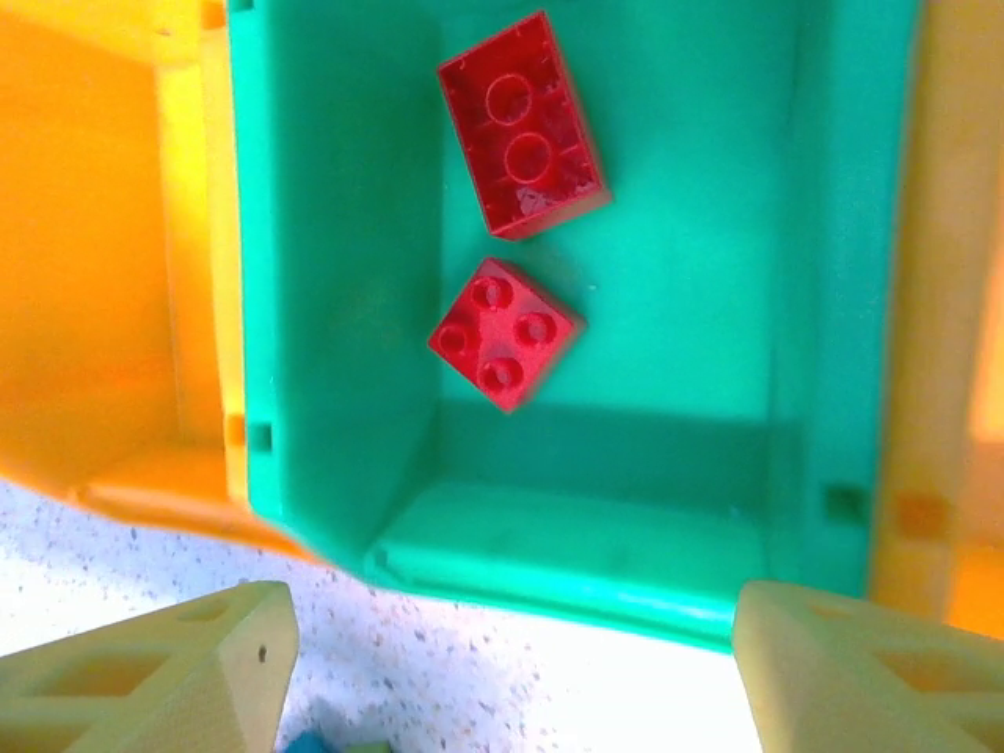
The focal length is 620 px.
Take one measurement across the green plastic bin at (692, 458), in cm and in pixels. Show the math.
Physical size: about 11.7 cm
Edges: (245, 323), (885, 323)
Size in pixels = 885 - 245 = 640 px
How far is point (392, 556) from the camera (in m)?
0.16
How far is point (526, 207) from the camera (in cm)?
16.4
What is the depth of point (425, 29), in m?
0.17
